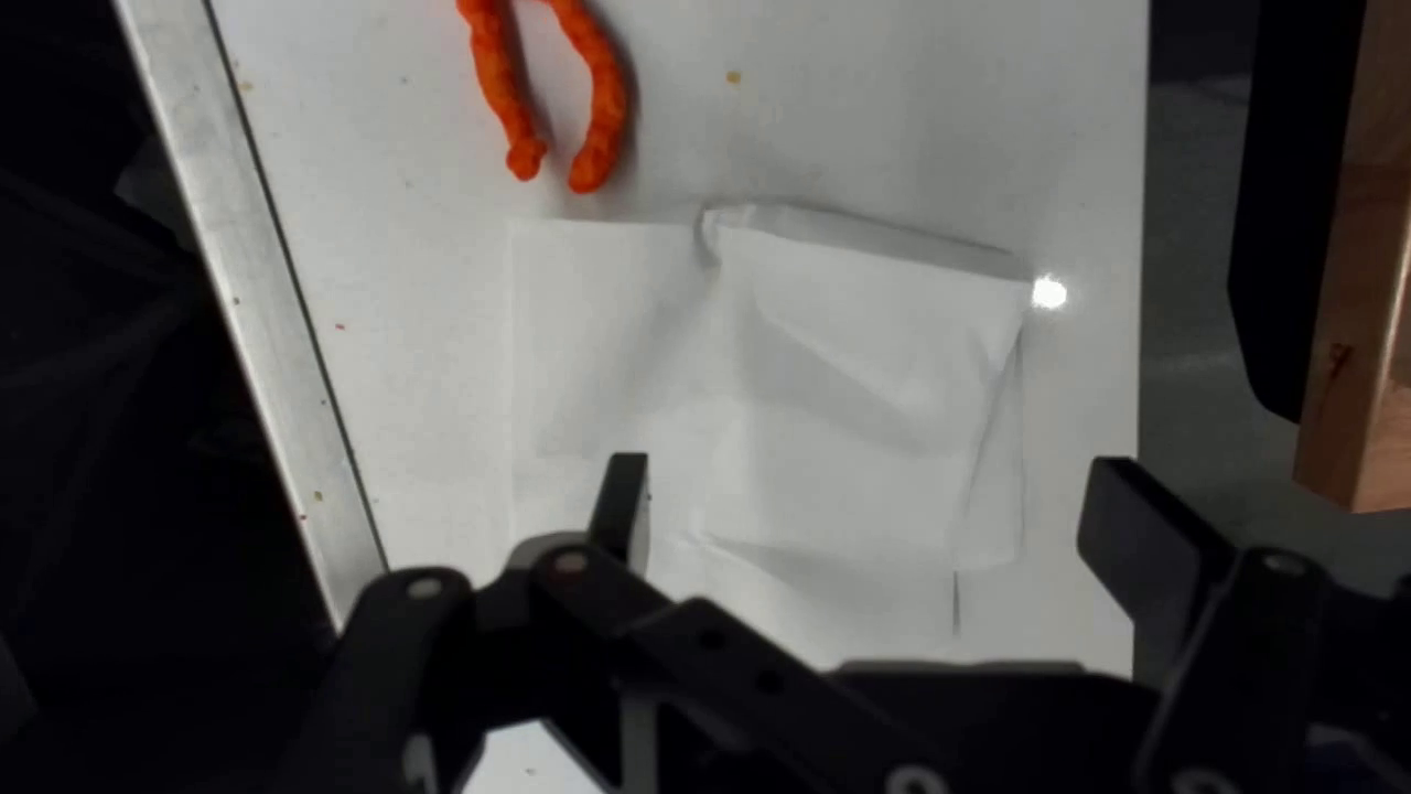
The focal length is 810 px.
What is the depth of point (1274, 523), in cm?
123.8
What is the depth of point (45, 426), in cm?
42.7
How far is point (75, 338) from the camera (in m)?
0.452
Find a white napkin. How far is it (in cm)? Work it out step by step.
Location: (772, 351)
Edges: (514, 427), (1018, 442)
Size in pixels = √((1018 − 514)² + (442 − 427)²) = 504 px
Physical size ≈ 13.2 cm
Depth = focal length × physical size / size in pixels = 810 × 13.2 / 504 = 21.2 cm
